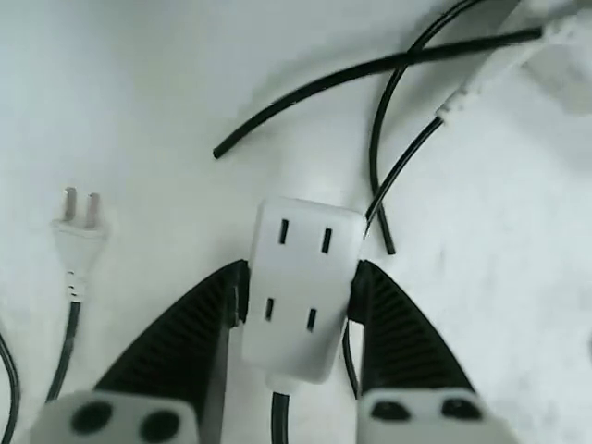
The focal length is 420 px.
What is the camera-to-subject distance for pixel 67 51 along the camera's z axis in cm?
21.8

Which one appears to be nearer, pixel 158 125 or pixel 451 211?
pixel 451 211

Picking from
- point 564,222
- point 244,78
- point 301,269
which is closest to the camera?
point 301,269

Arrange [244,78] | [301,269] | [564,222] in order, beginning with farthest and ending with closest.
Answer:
[244,78] > [564,222] > [301,269]

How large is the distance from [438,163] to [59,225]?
0.19 meters

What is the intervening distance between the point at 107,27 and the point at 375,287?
0.614ft

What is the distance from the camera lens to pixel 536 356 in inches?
6.85

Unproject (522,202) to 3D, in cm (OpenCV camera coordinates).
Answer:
(9.3, -0.6, 17.1)

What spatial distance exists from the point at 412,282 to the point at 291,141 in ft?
0.27

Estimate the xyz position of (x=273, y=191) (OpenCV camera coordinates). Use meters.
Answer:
(-0.008, -0.012, 0.196)

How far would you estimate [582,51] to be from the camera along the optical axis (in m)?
0.14

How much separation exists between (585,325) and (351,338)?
0.310ft

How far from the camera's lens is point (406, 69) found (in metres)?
0.18

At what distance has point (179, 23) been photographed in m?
0.20

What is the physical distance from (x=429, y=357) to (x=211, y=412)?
47 mm

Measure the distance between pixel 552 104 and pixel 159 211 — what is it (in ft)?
0.59

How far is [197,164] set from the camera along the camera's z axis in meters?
0.20

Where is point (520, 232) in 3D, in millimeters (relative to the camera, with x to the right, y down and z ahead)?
(93, 6, 172)

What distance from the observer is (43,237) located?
228 mm

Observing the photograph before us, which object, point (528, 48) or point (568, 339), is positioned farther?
point (568, 339)

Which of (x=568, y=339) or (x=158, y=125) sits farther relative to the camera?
(x=158, y=125)

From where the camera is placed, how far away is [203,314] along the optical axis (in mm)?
106

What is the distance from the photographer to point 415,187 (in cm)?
18.0
